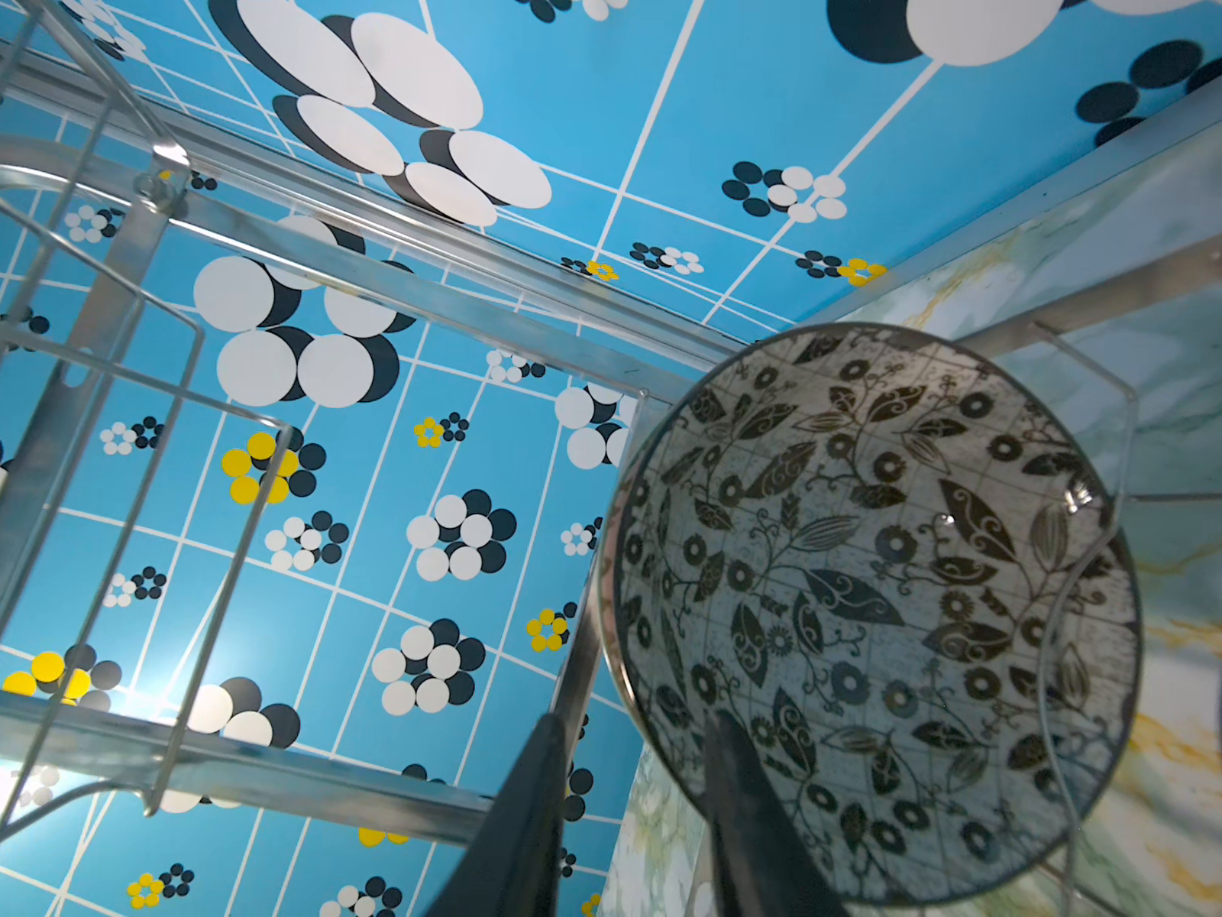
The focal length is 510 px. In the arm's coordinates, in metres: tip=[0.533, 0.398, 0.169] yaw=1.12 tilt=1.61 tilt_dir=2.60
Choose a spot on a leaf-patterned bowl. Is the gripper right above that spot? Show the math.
Leaf-patterned bowl: at (858, 507)
Going straight down, the gripper lands at: (1020, 872)
Offset right in the picture ≈ 0.038 m (as if seen from straight overhead; perspective puts the point's pixel left of the landing spot)
Offset up in the picture ≈ 0.064 m
Picture right, in the arm's axes = (cos(yaw), sin(yaw)) = (cos(1.12), sin(1.12)) = (0.436, 0.900)
Picture up, in the arm's axes = (-sin(yaw), cos(yaw)) = (-0.900, 0.436)
Move = offset right × picture right + offset up × picture up = 0.038 × (0.436, 0.900) + 0.064 × (-0.900, 0.436) = (-0.041, 0.062) m
Goal = tip + move = (0.533, 0.398) + (-0.041, 0.062) = (0.492, 0.460) m
Length of the move = √((-0.041)² + 0.062²) = 0.074 m
Lined up (within 0.02 m)? 0.074 ≥ 0.02, so no
